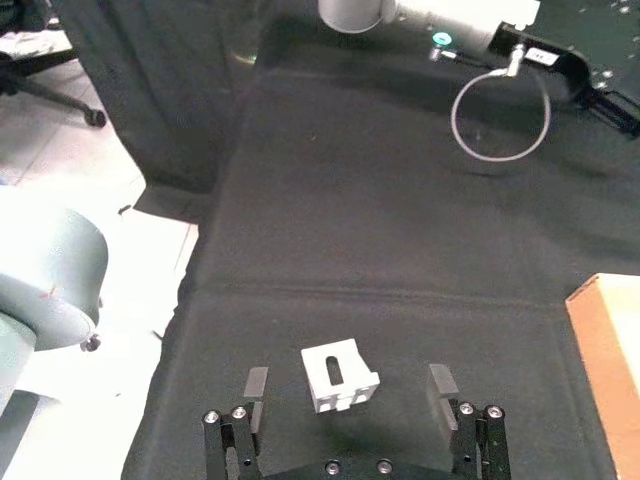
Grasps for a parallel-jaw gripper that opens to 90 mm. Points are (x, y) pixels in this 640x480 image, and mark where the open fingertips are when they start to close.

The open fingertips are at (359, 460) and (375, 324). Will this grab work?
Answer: No

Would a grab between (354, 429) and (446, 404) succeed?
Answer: No

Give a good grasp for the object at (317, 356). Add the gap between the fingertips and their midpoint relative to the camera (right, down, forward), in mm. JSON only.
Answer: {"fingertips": [[288, 385], [379, 363]], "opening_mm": 57, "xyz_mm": [9, 81, 238]}

